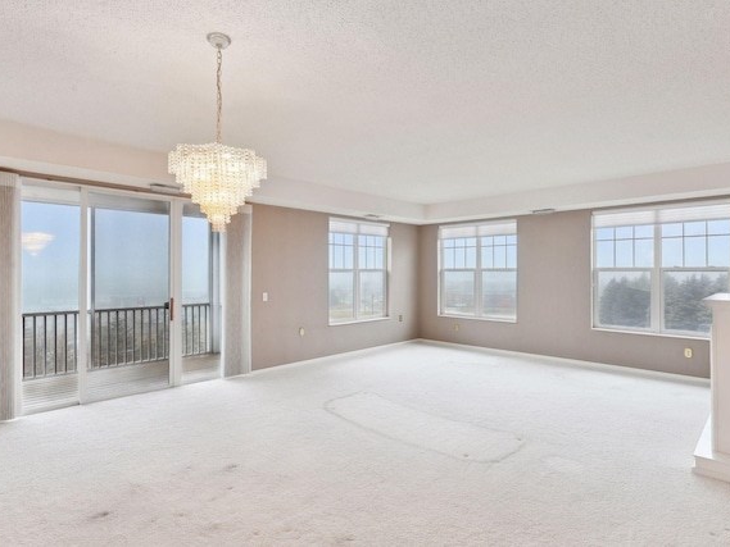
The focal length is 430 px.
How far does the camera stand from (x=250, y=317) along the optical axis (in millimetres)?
5634

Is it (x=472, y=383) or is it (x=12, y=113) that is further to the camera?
(x=472, y=383)

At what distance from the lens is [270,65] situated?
8.15 feet

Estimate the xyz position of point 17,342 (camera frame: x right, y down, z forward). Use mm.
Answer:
(-3247, 647, 3904)

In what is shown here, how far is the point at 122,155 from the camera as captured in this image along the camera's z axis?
4.08m

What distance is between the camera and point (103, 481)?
2.75 meters

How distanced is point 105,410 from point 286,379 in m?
1.99

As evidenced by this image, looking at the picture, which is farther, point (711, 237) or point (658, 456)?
point (711, 237)

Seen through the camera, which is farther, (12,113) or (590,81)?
(12,113)

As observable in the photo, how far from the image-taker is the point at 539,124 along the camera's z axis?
3513 millimetres

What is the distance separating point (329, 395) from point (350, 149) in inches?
104

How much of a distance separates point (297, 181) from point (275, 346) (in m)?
2.31

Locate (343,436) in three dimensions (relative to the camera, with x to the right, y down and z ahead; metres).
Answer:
(-0.18, 1.35, 3.52)

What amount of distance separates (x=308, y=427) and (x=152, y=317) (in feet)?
11.9

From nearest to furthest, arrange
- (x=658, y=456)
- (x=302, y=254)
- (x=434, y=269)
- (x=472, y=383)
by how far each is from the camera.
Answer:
(x=658, y=456) < (x=472, y=383) < (x=302, y=254) < (x=434, y=269)

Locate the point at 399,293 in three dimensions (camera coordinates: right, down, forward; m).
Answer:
(0.64, 0.38, 8.01)

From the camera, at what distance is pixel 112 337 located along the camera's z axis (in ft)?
19.0

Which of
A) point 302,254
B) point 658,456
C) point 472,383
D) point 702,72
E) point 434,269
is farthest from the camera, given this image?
point 434,269

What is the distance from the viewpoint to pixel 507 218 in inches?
281

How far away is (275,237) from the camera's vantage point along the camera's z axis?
596 cm

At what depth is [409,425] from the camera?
3795 millimetres

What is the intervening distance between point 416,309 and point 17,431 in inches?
247

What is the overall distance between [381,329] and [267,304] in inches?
97.9
